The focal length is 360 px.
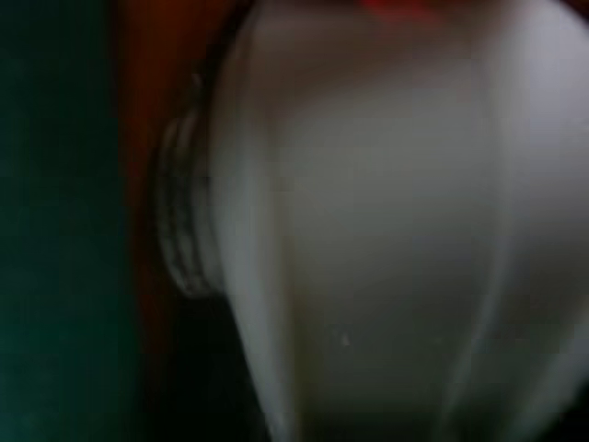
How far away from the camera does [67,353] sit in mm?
43

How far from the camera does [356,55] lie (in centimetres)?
5.4

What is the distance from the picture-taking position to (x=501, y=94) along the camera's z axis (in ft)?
0.209

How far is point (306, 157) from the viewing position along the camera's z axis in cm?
6.5

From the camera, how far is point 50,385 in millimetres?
43

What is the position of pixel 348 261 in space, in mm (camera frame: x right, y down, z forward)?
(9, 7, 63)

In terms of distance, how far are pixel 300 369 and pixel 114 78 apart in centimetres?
5.4

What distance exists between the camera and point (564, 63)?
54 millimetres

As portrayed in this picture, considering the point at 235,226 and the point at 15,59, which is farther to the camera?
the point at 235,226

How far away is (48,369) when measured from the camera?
0.138 feet

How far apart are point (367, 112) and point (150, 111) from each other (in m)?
0.037

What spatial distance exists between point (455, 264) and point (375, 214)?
16 millimetres

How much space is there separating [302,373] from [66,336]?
0.130ft

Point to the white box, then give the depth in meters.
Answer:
(387, 240), 0.063 meters

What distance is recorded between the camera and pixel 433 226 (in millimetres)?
62

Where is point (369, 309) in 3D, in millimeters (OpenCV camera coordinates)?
(13, 15, 61)

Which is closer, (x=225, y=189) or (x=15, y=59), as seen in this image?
(x=15, y=59)
